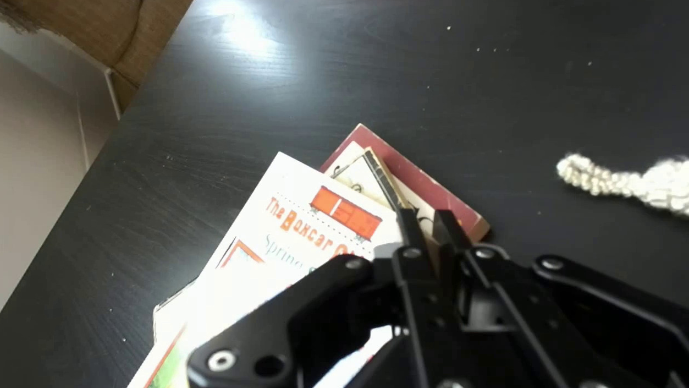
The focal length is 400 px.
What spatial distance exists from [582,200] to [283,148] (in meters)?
0.20

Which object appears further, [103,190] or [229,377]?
[103,190]

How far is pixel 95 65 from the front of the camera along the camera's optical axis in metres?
1.88

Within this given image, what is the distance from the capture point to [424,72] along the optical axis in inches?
10.33

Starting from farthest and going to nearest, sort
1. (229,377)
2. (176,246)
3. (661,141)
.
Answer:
(176,246), (661,141), (229,377)

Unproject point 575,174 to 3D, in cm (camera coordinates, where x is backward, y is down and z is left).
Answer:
(-17.7, -0.9, -10.2)

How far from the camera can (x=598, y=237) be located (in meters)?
0.17

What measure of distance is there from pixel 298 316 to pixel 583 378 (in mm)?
60

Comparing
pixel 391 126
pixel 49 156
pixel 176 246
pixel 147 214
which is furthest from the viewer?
pixel 49 156

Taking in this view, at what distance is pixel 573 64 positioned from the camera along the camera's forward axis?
209 millimetres

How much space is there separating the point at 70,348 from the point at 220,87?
26.8cm

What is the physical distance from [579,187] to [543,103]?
5.1 centimetres

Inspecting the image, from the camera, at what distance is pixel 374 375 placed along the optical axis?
0.08 m

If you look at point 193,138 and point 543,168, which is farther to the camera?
point 193,138

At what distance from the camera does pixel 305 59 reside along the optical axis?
1.116 feet

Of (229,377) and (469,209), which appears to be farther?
(469,209)

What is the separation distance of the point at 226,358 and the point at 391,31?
10.54 inches

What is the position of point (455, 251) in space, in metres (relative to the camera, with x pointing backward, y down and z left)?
(-0.134, 0.019, -0.037)

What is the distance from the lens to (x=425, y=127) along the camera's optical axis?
244 mm

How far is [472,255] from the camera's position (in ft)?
0.41

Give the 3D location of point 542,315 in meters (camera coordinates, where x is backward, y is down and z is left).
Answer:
(-0.091, 0.028, -0.045)

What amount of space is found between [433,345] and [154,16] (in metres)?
1.20

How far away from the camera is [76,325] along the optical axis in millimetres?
361
